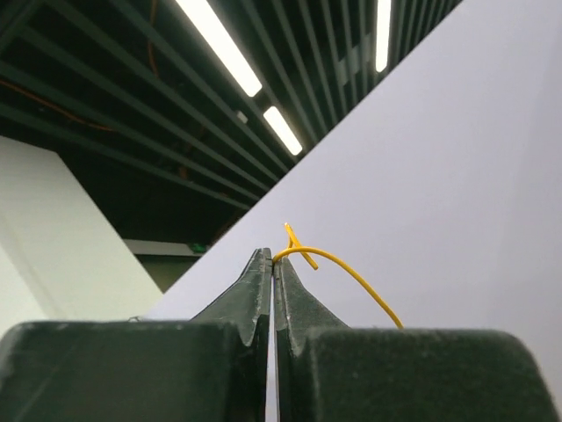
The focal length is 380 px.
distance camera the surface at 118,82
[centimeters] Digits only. 171.2
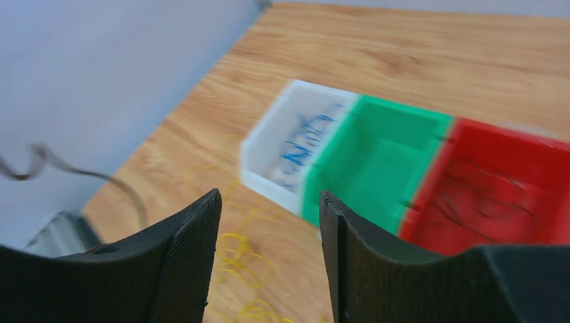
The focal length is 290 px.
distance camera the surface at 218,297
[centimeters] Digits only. 39.7
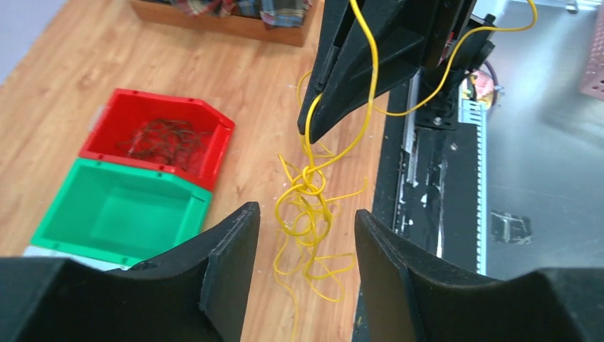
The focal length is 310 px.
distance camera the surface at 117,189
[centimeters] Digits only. 47.3
